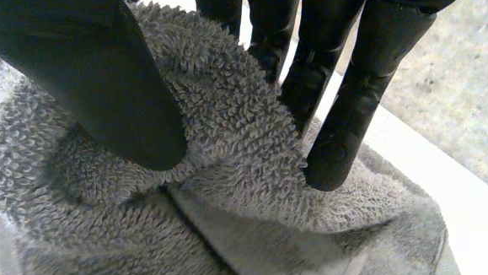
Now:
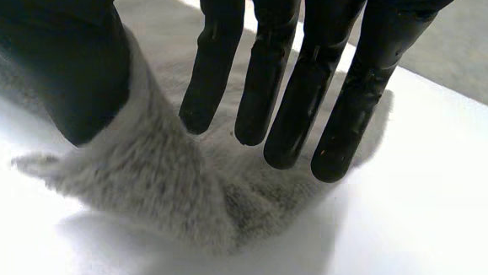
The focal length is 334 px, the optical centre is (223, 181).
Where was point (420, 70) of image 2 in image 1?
[469, 166]
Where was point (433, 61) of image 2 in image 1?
[484, 161]
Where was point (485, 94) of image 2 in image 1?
out of view
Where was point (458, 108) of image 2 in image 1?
out of view
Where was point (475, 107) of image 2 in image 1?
out of view
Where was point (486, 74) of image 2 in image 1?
out of view
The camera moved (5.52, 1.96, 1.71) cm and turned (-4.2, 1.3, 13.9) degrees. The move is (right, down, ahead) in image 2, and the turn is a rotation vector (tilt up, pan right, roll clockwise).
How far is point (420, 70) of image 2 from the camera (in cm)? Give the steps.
Same point in image 1: (469, 166)
Lens distortion: small
Corrected for the turn = (469, 166) rotated by (4.2, -1.3, -13.9) degrees = (447, 84)
Parallax in x = 447 - 420 = 27 px
Pixels from centre = 447 - 223 = 224 px
Depth = (focal length * move right - pixels from centre * move ahead) / parallax = (334 * 5.52 - 224 * 1.71) / 27 = (1843.68 - 383.04) / 27 = 1460.64 / 27 = 54.1 cm
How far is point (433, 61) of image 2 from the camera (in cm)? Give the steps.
Same point in image 1: (484, 161)
Lens distortion: small
Corrected for the turn = (484, 161) rotated by (4.2, -1.3, -13.9) degrees = (460, 76)
Parallax in x = 460 - 433 = 27 px
Pixels from centre = 460 - 223 = 237 px
Depth = (focal length * move right - pixels from centre * move ahead) / parallax = (334 * 5.52 - 237 * 1.71) / 27 = (1843.68 - 405.27) / 27 = 1438.41 / 27 = 53.3 cm
